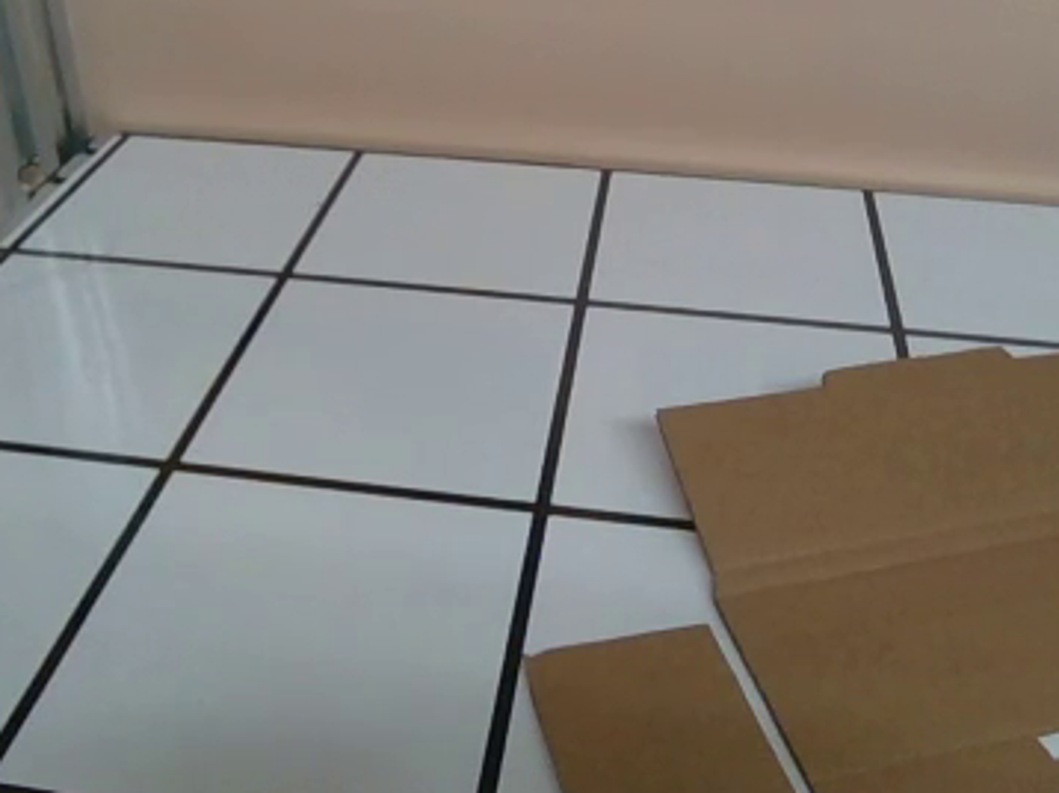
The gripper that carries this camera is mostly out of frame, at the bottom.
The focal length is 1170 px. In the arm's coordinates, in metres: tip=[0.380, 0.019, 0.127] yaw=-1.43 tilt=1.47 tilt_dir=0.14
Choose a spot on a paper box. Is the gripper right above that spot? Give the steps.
Paper box: pixel (983, 581)
Going straight down, the gripper lands: below the picture
Gap right in the picture ≈ 0.113 m
Gap up in the picture ≈ 0.145 m
Picture right, in the arm's axes = (cos(yaw), sin(yaw)) = (cos(-1.43), sin(-1.43)) = (0.140, -0.990)
Picture up, in the arm's axes = (-sin(yaw), cos(yaw)) = (0.990, 0.140)
Move = gap right × picture right + gap up × picture up = 0.113 × (0.140, -0.990) + 0.145 × (0.990, 0.140) = (0.159, -0.092) m
Target = tip + move = (0.380, 0.019) + (0.159, -0.092) = (0.539, -0.073) m
Length of the move = √(0.159² + (-0.092)²) = 0.184 m
Lined up (within 0.02 m)? 0.184 ≥ 0.02, so no
